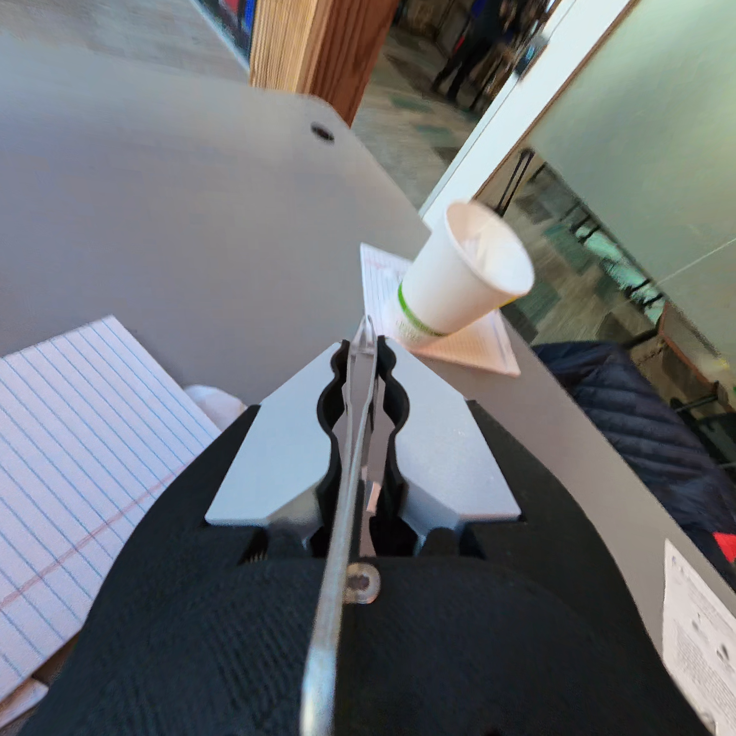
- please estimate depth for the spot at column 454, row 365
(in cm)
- 32.8cm
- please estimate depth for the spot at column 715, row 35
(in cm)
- 105.2cm
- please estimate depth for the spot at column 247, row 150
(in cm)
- 32.8cm
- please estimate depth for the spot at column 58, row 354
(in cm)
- 16.9cm
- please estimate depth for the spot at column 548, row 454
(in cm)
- 33.3cm
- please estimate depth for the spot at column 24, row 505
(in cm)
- 13.8cm
